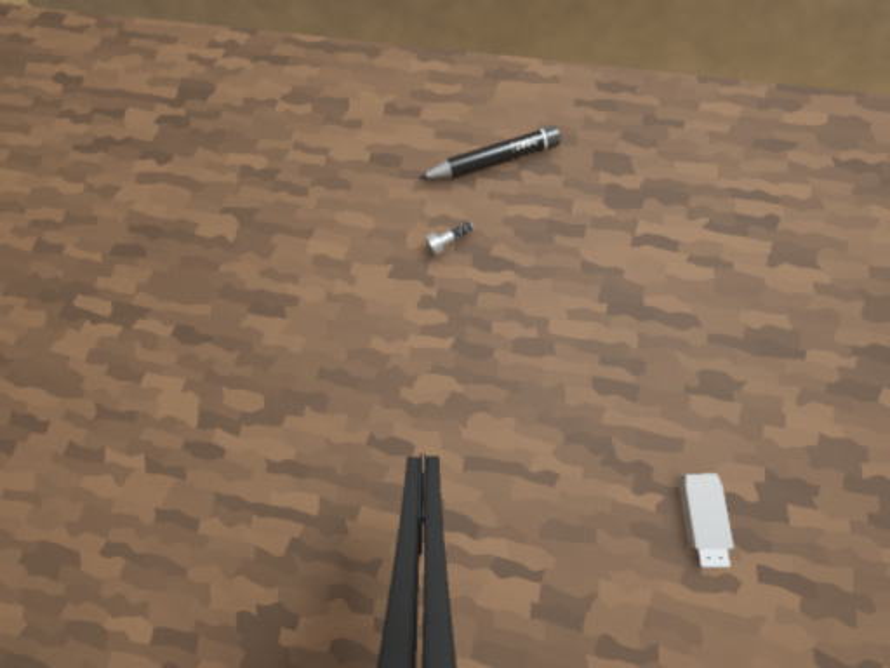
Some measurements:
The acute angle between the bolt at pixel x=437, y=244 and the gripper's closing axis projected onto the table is 28°.
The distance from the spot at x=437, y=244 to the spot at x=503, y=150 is 0.082 m.
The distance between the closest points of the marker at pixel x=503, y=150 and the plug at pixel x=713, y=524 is 0.223 m.
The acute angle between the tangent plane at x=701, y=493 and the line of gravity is 89°.
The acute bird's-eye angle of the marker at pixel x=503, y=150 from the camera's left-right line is 17°.
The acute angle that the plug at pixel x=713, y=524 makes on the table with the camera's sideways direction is 88°.
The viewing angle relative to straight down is 16°.
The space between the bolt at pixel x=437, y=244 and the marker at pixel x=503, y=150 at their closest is 0.036 m.
